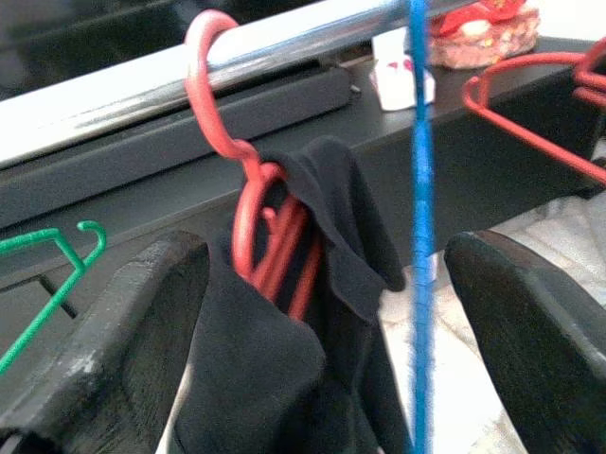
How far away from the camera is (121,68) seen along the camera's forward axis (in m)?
0.155

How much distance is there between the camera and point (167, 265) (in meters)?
0.074

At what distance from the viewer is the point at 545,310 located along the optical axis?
65 millimetres

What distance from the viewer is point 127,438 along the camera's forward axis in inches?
2.48

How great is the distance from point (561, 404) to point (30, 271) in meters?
0.716

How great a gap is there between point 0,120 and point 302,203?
149 mm

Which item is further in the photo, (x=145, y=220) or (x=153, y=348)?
(x=145, y=220)

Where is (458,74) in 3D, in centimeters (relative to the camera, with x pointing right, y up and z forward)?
(33.3, 33.8, 84.2)

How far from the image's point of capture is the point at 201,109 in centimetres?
16.2

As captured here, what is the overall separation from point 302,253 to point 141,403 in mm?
187

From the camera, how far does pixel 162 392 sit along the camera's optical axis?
2.84 inches

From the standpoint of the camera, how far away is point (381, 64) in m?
0.776

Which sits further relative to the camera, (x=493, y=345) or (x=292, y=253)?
(x=292, y=253)

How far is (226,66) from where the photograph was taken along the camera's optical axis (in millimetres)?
165

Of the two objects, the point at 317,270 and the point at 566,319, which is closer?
the point at 566,319

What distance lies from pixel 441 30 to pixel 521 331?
0.918 meters

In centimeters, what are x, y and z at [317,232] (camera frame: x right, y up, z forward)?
(0.7, -0.3, 25.4)

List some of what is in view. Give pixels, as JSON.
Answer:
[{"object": "black garment", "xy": [312, 331]}, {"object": "red hanger", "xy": [204, 111]}]
